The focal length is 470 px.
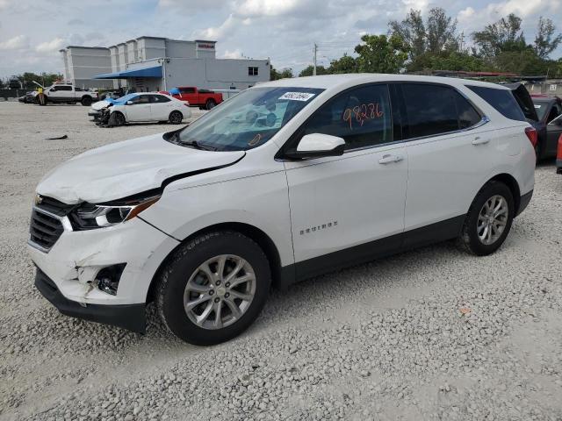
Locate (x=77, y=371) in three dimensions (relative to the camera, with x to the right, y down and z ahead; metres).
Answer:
(-1.29, 1.02, 2.97)

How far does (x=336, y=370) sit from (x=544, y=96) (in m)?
10.3

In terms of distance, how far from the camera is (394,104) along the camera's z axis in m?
3.95

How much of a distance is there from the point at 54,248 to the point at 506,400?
111 inches

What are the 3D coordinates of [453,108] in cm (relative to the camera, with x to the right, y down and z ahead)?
(162, -96, 440)

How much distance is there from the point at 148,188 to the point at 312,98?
144 cm

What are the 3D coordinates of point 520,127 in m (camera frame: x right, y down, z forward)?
(2.45, -0.85, 4.81)

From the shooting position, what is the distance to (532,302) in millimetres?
3842

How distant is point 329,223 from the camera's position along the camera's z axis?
3.49 m

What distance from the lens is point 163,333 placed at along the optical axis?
11.2 ft

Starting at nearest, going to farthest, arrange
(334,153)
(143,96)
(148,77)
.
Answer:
(334,153), (143,96), (148,77)

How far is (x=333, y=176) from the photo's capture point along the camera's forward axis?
135 inches

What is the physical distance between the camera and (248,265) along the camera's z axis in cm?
317

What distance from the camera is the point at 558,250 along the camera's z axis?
4.98 meters

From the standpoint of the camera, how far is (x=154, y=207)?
2793 millimetres

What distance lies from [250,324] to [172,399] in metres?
0.81

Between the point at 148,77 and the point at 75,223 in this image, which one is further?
the point at 148,77

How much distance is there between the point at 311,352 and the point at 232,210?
1099 mm

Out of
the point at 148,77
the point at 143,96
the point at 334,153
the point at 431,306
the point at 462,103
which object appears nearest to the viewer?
the point at 334,153

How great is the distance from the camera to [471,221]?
4.54 m

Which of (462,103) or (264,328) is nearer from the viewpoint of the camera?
(264,328)

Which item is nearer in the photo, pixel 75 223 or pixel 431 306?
pixel 75 223

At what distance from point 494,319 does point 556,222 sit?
10.3 ft
